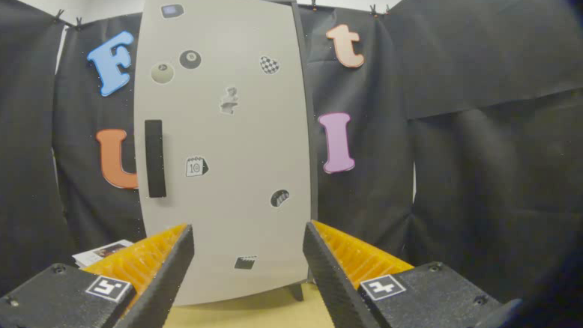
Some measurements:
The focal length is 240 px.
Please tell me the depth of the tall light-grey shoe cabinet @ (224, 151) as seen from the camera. About 16.8 inches.
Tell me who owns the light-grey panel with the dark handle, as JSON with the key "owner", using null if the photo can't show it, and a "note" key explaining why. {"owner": null, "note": "The photo doesn't show who owns it."}
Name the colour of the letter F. The letter F is blue.
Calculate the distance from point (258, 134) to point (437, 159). They're about 37.0 inches apart.
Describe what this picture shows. A gripper's two fingers point toward a tall light-grey cabinet-like object with a dark handle and stickers on it, with colourful letters hanging on dark curtains around it.
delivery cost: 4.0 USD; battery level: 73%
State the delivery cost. 4.0 USD
